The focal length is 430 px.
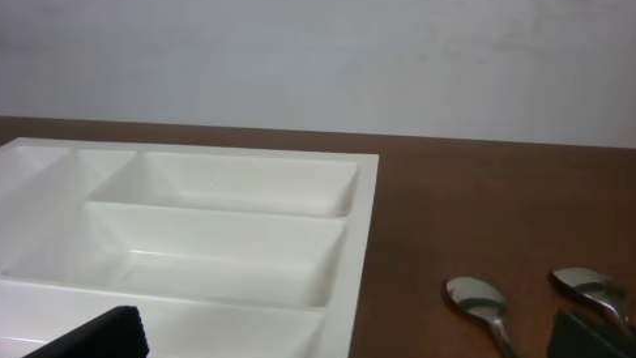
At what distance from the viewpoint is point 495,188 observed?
18.57 inches

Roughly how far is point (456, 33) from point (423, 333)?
395mm

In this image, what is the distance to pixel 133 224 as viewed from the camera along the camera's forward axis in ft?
1.305

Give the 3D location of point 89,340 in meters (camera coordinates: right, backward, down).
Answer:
(-0.041, -0.079, 0.029)

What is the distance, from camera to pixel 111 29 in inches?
25.09

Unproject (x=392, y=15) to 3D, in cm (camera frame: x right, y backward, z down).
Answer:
(9.8, -54.4, -21.4)

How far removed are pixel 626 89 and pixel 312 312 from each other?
0.519 meters

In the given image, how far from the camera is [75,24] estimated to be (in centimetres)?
64.5

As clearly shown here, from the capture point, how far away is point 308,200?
1.511ft

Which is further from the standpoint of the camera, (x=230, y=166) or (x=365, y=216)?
(x=230, y=166)

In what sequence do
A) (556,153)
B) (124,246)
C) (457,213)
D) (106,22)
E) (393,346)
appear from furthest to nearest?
(106,22)
(556,153)
(457,213)
(124,246)
(393,346)

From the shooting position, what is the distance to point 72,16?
2.102ft

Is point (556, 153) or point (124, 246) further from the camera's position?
point (556, 153)

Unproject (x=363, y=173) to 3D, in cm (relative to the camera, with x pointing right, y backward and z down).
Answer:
(4.5, -41.2, -0.6)

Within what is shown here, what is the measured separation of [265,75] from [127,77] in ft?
0.737

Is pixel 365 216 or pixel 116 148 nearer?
pixel 365 216

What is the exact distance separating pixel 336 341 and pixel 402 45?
1.416ft

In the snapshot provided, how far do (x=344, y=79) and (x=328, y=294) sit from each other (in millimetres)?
376

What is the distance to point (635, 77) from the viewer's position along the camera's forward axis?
51.2 cm

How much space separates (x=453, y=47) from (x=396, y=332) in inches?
15.39

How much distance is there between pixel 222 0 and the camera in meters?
0.583

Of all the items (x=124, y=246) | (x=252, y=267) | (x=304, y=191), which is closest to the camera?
(x=252, y=267)

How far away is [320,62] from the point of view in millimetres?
592
